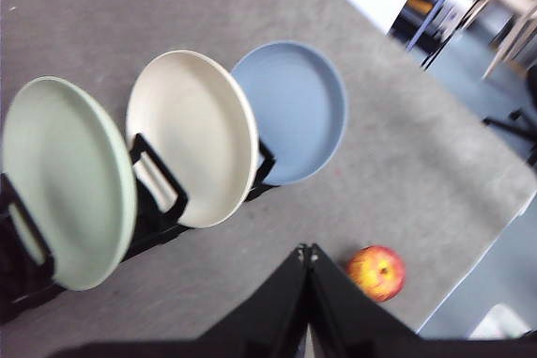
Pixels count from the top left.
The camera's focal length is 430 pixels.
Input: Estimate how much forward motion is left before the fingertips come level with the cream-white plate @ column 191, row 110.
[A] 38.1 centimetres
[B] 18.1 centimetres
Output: [A] 38.1 centimetres
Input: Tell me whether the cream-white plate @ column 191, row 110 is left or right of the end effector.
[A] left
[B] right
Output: [A] left
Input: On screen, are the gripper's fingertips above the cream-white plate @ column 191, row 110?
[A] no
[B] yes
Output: [A] no
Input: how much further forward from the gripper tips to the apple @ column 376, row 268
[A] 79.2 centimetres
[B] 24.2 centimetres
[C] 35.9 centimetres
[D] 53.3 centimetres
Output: [C] 35.9 centimetres
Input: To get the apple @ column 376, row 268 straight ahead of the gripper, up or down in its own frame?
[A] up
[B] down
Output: [B] down
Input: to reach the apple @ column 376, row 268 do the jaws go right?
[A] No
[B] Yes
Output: [B] Yes
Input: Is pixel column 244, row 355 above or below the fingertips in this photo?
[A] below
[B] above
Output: [A] below
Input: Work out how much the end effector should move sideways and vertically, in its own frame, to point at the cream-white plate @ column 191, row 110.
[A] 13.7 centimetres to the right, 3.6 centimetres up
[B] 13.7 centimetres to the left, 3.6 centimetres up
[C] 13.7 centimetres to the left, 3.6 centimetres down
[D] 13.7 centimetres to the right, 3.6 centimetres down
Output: [C] 13.7 centimetres to the left, 3.6 centimetres down
